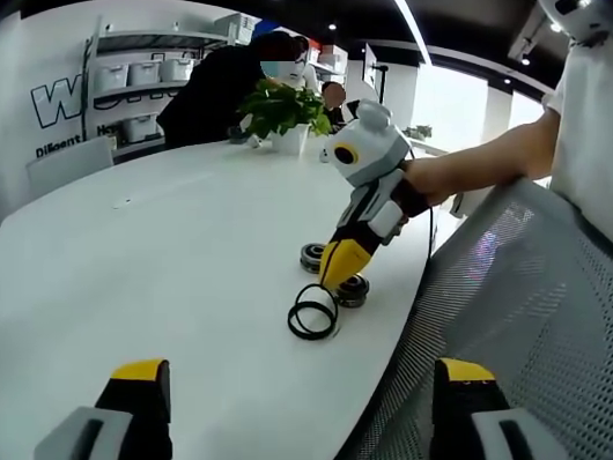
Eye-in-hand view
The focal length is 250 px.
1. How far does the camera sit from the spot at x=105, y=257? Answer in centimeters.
Roughly 27.4 cm from the viewpoint.
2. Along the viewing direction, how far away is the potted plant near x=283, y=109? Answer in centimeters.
Roughly 81.8 cm.
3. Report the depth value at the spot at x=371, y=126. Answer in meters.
It's 0.227 m away.
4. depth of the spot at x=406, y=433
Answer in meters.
I'd estimate 0.119 m.
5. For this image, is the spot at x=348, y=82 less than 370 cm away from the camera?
no
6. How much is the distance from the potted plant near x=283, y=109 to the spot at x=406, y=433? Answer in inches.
I'd say 36.6 in.
